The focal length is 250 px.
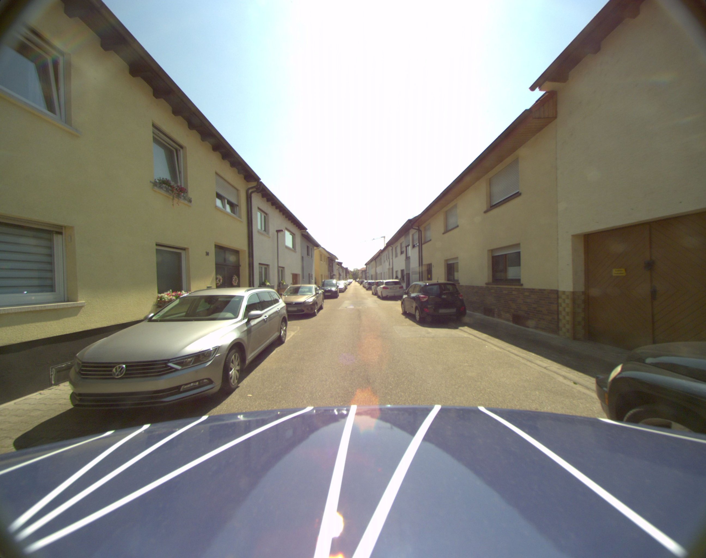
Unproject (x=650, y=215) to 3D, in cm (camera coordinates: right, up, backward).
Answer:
(502, 113, -421)

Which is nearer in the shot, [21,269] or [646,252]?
[21,269]

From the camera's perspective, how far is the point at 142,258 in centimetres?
552

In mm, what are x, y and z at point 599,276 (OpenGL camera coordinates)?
(5354, 114, -5413)

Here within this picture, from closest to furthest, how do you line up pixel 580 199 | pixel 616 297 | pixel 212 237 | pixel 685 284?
pixel 685 284, pixel 616 297, pixel 580 199, pixel 212 237

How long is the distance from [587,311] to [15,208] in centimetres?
1049

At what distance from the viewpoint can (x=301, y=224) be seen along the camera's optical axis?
19.0 m

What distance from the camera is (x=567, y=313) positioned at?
233 inches

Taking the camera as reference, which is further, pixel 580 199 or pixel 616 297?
pixel 580 199

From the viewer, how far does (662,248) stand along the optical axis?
4281mm

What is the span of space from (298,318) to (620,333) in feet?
34.6

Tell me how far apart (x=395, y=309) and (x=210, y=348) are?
38.0 feet

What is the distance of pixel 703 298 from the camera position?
3806 millimetres

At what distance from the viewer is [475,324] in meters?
8.69

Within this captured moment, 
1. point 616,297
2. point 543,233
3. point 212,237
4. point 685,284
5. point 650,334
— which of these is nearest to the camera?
point 685,284

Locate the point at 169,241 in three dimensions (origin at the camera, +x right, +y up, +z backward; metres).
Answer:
(-4.75, 1.02, -6.36)

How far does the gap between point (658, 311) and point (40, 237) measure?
33.9 feet

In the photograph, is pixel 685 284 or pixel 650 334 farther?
pixel 650 334

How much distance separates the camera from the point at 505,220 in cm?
824

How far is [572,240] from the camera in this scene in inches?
226

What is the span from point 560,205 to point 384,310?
8.87 m

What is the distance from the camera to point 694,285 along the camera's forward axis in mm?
3904

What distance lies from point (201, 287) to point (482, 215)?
10330mm
